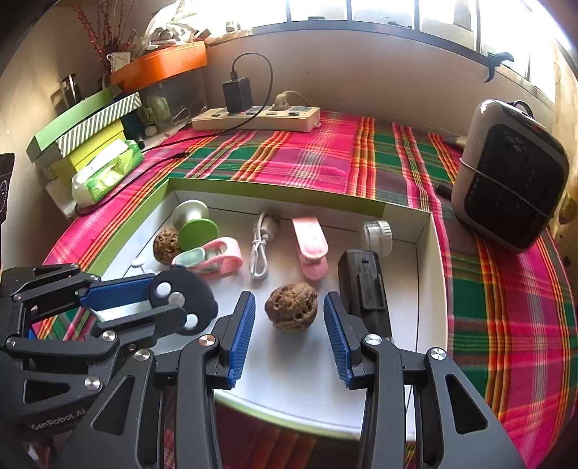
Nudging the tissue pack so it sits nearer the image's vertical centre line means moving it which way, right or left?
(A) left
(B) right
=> (B) right
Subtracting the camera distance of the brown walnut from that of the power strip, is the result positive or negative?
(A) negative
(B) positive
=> (B) positive
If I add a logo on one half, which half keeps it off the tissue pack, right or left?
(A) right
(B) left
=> (A) right
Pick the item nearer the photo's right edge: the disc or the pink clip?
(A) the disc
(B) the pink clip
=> (B) the pink clip
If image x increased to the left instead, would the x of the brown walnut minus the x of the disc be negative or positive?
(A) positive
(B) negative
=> (B) negative
